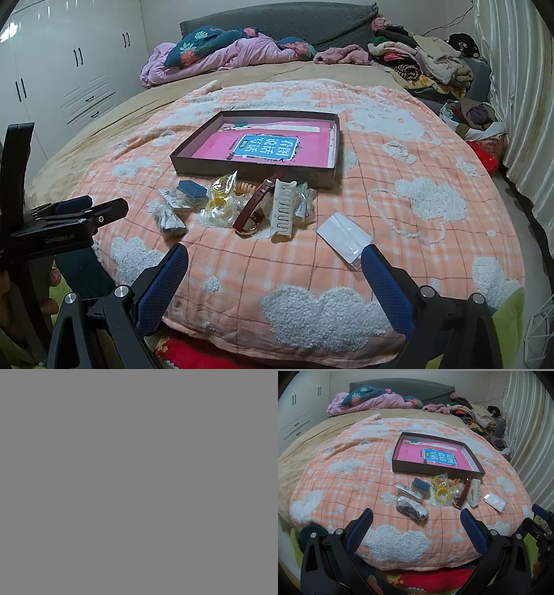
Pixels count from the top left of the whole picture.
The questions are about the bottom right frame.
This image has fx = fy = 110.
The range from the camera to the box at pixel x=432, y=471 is 12 inches.
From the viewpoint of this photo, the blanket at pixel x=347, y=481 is 10 inches away.
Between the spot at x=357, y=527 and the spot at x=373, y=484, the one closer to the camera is the spot at x=357, y=527.
